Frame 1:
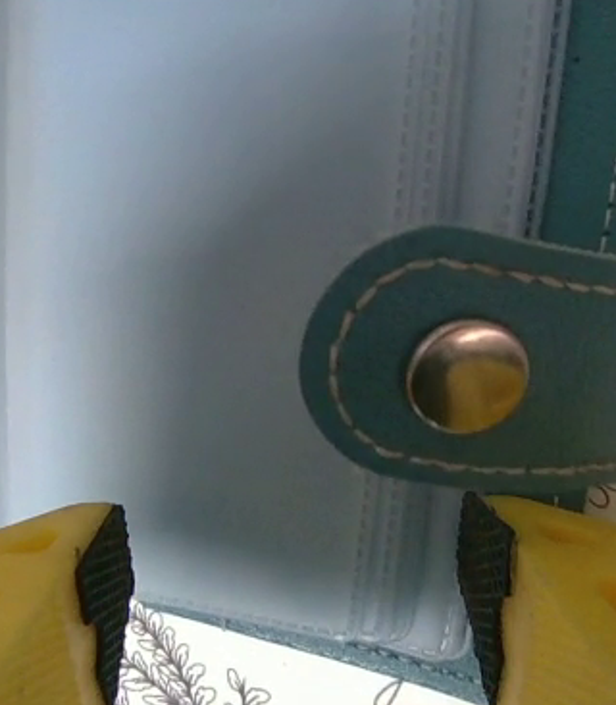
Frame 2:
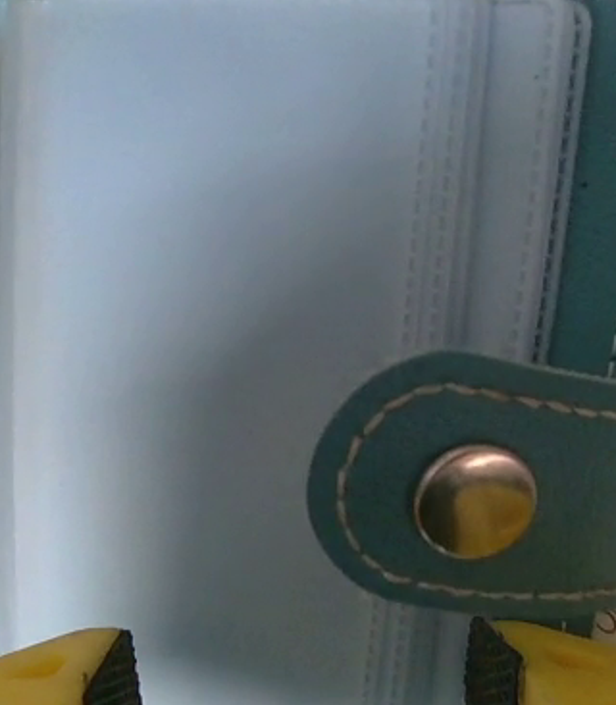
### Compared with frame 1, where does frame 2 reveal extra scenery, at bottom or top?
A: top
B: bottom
A

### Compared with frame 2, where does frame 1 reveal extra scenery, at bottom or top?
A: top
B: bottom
B

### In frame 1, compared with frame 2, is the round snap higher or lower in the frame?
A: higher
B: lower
A

